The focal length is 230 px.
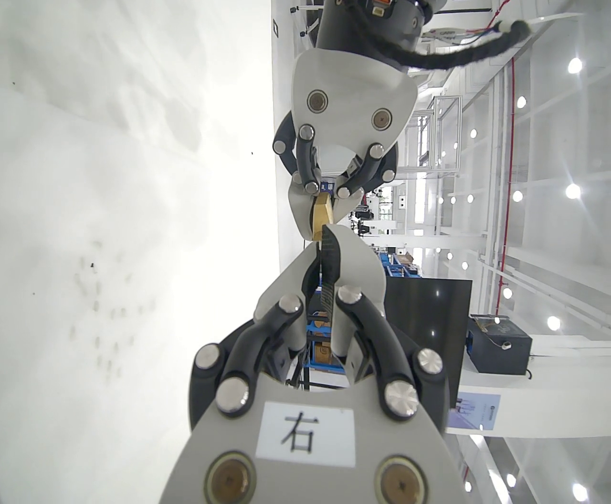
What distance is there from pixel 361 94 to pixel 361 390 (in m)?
0.141

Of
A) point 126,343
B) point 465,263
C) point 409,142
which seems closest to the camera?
point 126,343

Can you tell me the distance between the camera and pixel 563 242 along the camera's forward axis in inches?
126.59

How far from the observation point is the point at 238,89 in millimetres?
352

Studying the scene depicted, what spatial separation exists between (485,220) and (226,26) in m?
6.143

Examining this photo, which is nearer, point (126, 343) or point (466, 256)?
point (126, 343)

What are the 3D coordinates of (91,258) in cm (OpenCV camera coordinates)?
(-17.5, 1.3, 17.4)

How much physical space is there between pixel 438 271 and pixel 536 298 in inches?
100.41

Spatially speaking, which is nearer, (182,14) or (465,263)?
(182,14)

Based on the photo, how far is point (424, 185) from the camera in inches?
247.13

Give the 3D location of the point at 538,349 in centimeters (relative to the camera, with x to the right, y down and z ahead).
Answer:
(250.9, 116.3, 233.9)

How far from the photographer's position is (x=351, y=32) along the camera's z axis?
0.364 feet

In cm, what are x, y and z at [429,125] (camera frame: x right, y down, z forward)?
(156.4, -151.6, 289.0)

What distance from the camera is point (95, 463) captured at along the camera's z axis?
0.168m

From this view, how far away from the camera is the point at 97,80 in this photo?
0.167 m

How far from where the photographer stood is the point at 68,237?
0.159 meters

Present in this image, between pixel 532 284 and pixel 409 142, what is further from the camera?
pixel 532 284

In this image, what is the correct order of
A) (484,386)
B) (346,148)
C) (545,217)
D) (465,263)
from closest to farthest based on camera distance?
(346,148), (484,386), (545,217), (465,263)

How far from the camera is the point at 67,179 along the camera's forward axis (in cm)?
15.5

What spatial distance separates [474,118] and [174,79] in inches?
286.69

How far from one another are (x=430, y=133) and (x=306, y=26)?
216.2cm

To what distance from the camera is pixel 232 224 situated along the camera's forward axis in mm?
356

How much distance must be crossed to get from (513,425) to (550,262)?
102.27 inches
